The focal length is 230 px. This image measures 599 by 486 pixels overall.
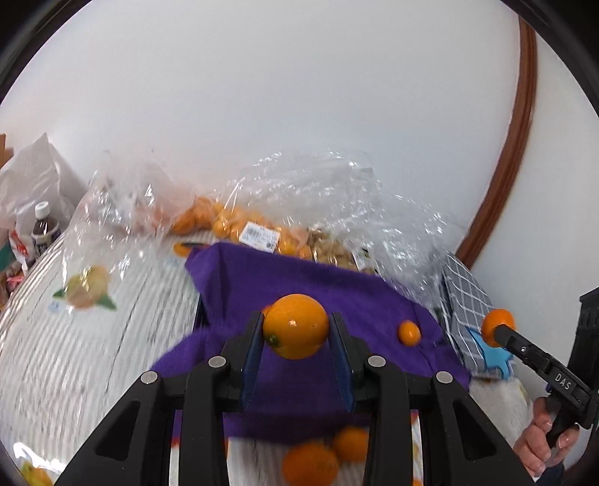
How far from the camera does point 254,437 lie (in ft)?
0.45

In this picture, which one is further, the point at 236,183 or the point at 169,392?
the point at 236,183

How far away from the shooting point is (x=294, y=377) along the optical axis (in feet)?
0.65

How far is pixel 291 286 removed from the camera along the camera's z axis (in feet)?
1.03

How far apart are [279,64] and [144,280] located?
0.41m

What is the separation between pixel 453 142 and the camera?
0.43m

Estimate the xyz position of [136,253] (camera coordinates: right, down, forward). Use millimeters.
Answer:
(-194, -7, 232)

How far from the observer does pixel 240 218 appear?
14.36 inches

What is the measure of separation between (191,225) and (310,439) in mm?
330

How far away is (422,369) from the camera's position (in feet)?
0.84

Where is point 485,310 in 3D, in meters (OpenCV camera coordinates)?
(0.456, 0.123, 0.407)

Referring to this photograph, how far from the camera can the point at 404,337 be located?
28.1 centimetres

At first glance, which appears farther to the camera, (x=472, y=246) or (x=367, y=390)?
(x=472, y=246)

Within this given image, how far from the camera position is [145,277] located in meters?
0.23

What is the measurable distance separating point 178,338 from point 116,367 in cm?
7.2

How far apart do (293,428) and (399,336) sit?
0.21 meters

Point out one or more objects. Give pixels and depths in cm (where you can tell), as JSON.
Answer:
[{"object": "small orange", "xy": [409, 333], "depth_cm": 27.9}, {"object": "purple towel", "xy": [285, 284], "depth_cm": 30.9}, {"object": "dark bottle", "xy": [43, 228]}]

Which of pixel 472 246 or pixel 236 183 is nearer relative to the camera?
pixel 236 183
